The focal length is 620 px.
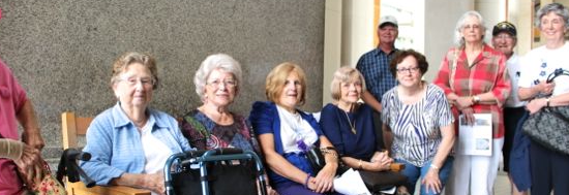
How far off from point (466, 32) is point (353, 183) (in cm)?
170

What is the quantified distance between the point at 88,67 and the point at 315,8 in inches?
96.0

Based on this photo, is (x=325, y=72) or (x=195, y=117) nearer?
(x=195, y=117)

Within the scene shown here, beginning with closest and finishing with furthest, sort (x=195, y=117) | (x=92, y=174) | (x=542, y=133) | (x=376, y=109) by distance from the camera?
(x=92, y=174)
(x=195, y=117)
(x=542, y=133)
(x=376, y=109)

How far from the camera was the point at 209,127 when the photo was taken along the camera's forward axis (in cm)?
381

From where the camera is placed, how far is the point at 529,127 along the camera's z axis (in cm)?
460

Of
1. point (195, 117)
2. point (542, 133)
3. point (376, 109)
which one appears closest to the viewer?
point (195, 117)

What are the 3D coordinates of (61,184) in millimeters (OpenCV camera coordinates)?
(-1029, 401, 2846)

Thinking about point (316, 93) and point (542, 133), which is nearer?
point (542, 133)

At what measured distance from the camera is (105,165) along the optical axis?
3.19m

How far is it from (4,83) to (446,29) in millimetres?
7714

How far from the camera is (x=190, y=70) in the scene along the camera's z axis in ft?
14.8

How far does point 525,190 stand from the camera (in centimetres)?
481

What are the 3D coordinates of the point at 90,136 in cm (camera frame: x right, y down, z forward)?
(-104, 21, 332)

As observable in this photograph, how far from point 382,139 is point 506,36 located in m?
1.58

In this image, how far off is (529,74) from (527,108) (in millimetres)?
258

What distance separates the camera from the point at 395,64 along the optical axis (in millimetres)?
4696

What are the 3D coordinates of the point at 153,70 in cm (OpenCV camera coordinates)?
(-75, -15, 353)

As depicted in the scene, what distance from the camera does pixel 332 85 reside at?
14.9 ft

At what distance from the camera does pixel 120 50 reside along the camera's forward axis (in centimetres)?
404

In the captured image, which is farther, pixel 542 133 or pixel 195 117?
pixel 542 133

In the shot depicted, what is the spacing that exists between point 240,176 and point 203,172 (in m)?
0.26

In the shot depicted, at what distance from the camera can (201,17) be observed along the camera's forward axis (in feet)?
15.0
